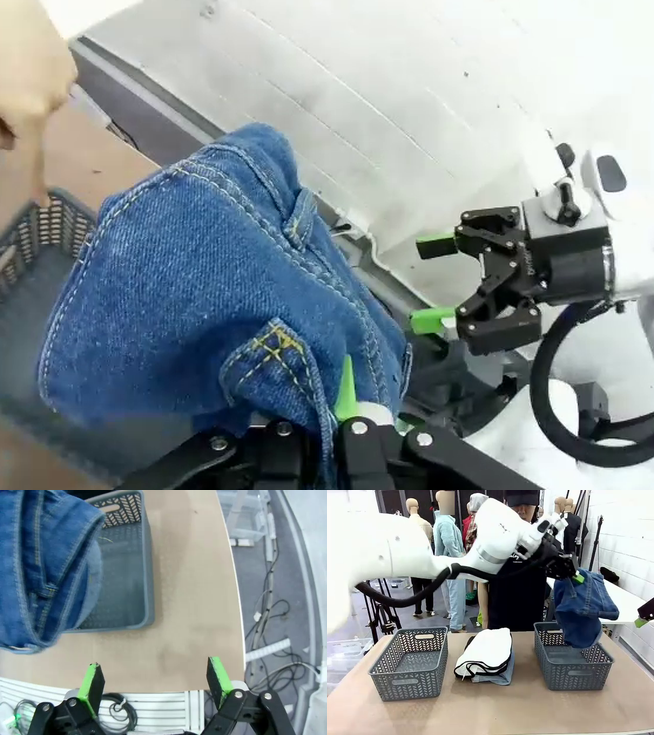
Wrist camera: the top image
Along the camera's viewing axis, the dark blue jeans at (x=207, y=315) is 0.3 feet out.
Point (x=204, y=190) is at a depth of 0.3 feet.
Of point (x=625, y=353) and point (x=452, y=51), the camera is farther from point (x=625, y=353).
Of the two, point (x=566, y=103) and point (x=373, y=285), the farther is point (x=373, y=285).
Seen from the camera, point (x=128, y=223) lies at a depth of 0.3 feet.
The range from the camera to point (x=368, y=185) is 5.9 feet.
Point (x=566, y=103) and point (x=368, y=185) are 2.9 feet apart.
